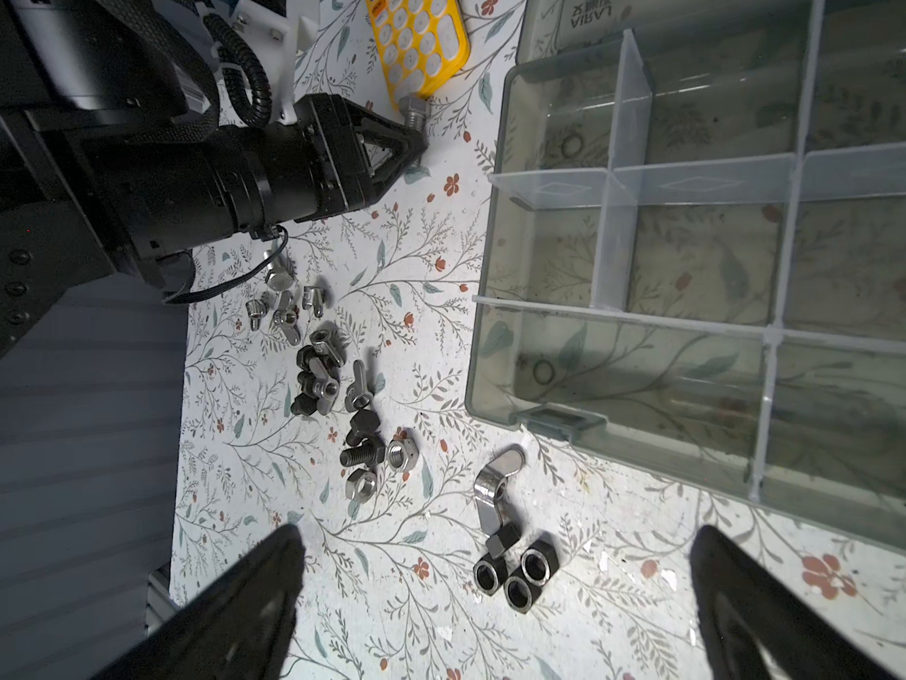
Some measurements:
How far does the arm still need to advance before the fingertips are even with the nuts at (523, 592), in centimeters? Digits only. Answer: 9.3
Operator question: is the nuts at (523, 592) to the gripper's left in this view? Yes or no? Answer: no
